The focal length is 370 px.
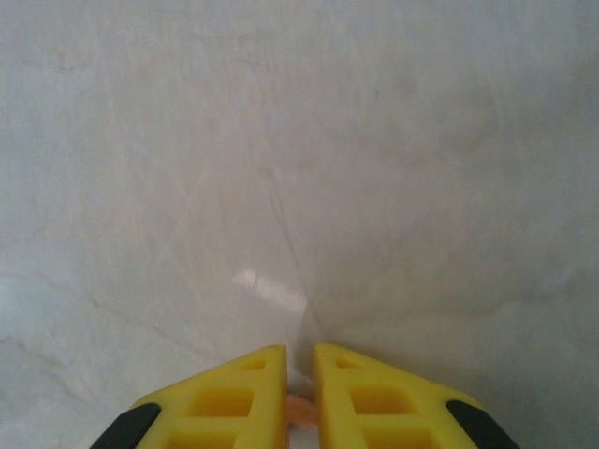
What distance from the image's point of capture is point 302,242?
8.8 centimetres

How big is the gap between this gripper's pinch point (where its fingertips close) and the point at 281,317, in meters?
0.013

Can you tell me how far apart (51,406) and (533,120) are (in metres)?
0.214

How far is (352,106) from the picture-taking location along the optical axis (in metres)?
0.076

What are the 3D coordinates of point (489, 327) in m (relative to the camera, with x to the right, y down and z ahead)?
(0.039, 0.020, 0.073)

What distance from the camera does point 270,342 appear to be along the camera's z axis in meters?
0.100

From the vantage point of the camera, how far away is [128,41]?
0.101 meters

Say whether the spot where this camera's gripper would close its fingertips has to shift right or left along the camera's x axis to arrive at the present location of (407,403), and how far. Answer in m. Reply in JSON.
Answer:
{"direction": "right", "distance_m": 0.019}

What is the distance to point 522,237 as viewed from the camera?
0.067 m

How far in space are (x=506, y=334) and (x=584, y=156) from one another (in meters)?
0.035

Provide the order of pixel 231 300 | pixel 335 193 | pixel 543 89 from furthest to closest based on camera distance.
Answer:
pixel 231 300 > pixel 335 193 > pixel 543 89

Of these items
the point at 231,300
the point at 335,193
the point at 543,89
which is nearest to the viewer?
the point at 543,89

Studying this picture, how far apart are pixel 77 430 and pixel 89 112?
14.0 cm

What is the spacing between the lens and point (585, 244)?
2.46 inches

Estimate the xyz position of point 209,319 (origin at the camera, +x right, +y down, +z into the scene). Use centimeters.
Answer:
(-2.5, 2.8, 10.9)

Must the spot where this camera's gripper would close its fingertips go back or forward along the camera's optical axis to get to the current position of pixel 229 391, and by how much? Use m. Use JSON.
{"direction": "back", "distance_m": 0.023}

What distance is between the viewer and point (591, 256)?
62mm

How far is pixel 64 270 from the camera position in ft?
0.460

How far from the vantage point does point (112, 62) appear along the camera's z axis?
10.6cm

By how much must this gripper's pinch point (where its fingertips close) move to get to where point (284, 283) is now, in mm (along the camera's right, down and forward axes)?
(-4, -20, 1)

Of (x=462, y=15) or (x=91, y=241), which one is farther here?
(x=91, y=241)

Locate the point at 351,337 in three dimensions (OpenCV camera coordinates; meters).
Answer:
(0.013, 0.027, 0.088)

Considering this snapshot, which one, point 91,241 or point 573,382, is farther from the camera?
point 91,241

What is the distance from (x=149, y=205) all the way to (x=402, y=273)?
7.6 cm

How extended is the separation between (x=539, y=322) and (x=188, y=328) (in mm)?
92

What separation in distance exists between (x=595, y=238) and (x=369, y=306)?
4.4cm

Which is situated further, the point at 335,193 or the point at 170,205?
the point at 170,205
